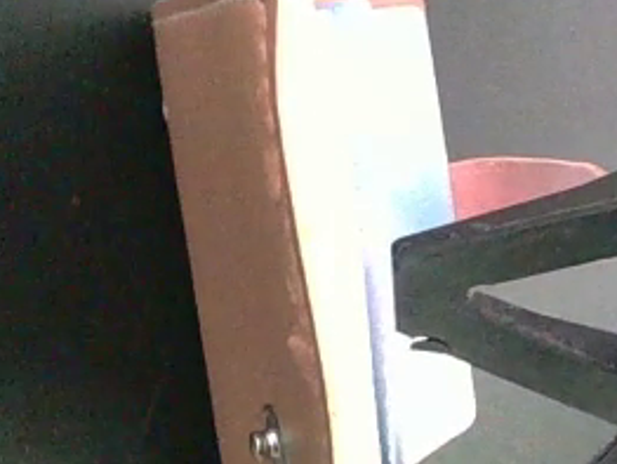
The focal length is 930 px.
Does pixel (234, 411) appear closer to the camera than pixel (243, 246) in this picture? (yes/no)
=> No.
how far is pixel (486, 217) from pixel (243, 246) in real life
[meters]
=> 0.052
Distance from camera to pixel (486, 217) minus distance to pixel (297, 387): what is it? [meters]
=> 0.050
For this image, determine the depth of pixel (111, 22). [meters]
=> 0.145
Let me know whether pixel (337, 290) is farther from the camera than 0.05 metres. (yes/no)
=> Yes.
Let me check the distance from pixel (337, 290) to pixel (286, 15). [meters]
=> 0.029
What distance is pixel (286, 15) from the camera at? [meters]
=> 0.095
